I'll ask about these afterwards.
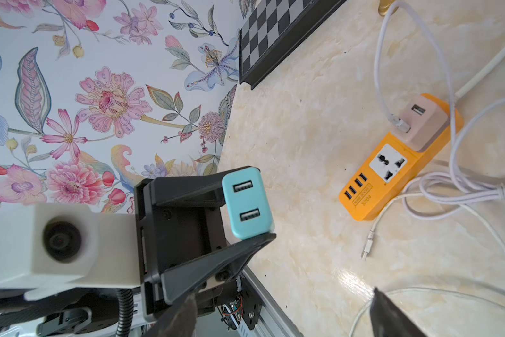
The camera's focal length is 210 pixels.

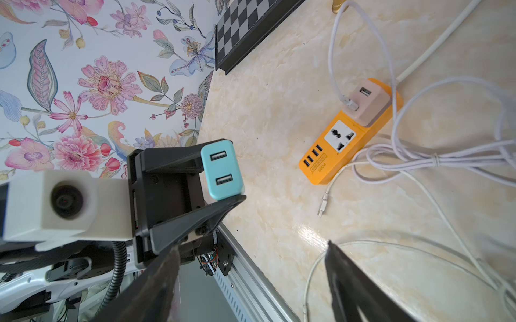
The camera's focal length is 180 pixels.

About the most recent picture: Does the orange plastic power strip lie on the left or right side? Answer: right
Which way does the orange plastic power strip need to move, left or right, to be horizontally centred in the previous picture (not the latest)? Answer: left
